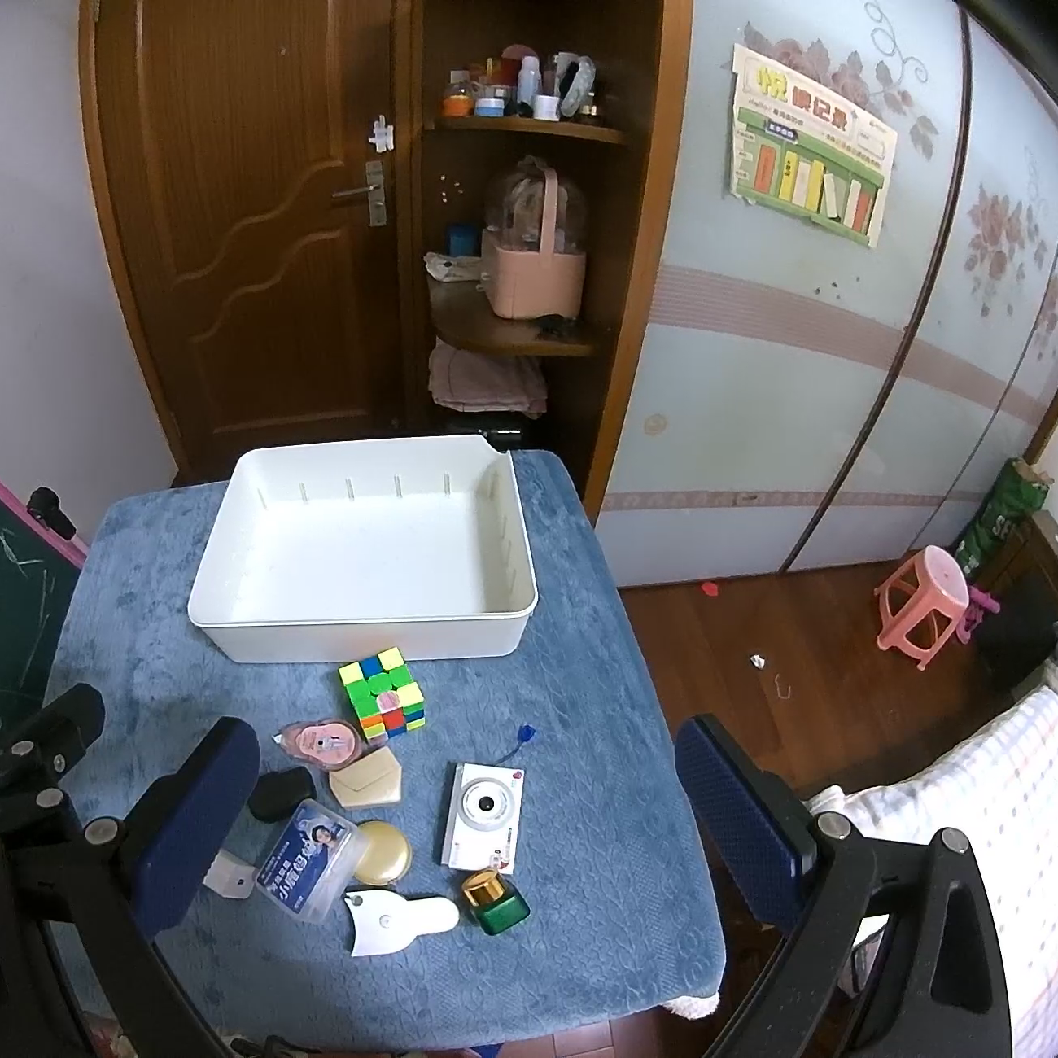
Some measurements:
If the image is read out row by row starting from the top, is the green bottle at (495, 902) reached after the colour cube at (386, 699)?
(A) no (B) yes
B
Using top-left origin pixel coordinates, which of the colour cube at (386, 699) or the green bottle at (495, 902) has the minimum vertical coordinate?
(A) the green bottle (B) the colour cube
B
